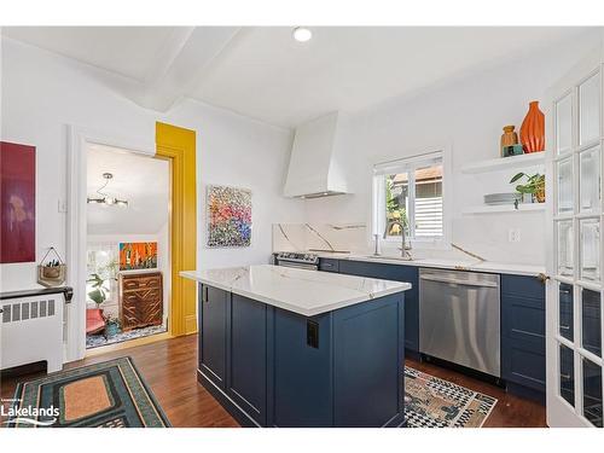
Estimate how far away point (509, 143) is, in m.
2.516
